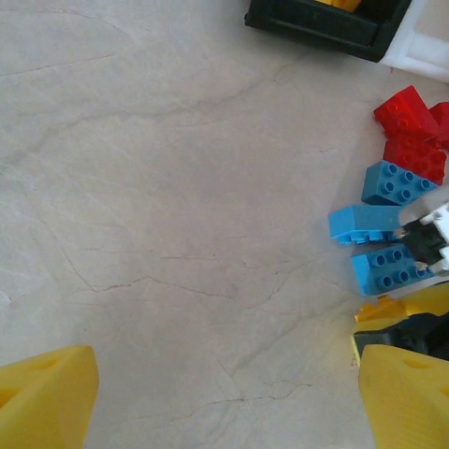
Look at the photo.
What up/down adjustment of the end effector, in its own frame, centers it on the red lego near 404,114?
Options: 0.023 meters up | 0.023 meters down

0.023 meters up

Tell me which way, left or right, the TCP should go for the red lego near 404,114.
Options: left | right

right

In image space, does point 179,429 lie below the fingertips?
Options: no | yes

yes

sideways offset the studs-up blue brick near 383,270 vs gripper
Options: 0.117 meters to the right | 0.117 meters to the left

0.117 meters to the right

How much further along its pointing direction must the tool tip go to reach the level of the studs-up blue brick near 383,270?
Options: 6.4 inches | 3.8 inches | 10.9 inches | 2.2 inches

6.4 inches

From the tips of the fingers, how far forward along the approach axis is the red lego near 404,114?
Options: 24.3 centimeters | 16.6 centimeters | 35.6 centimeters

24.3 centimeters

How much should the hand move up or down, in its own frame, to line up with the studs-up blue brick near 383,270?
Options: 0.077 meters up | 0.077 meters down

0.077 meters down

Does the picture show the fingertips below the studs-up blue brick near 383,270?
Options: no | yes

yes

